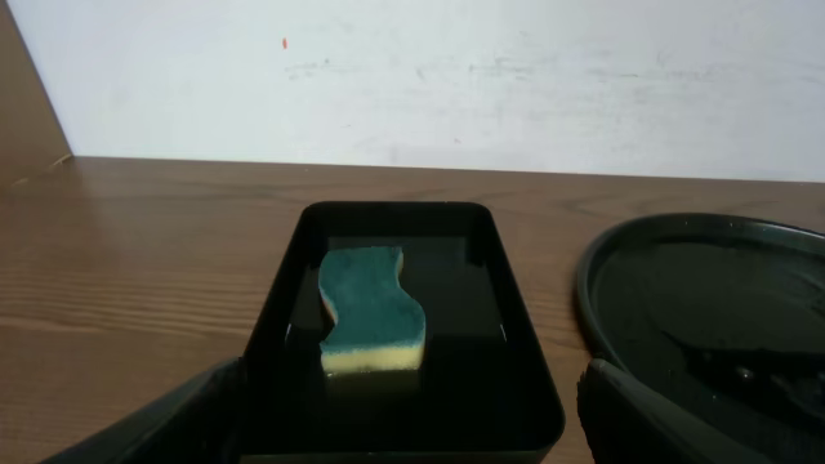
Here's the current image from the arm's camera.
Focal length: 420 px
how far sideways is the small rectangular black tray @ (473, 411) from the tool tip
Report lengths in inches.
Right by 1.5 inches
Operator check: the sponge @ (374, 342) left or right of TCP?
Left
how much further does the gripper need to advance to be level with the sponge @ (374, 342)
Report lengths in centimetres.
15.0 centimetres
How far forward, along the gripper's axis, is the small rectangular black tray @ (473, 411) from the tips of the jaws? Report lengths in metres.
0.121 metres
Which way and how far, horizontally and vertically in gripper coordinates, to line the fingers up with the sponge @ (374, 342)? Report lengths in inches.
Left by 1.1 inches, down by 4.6 inches
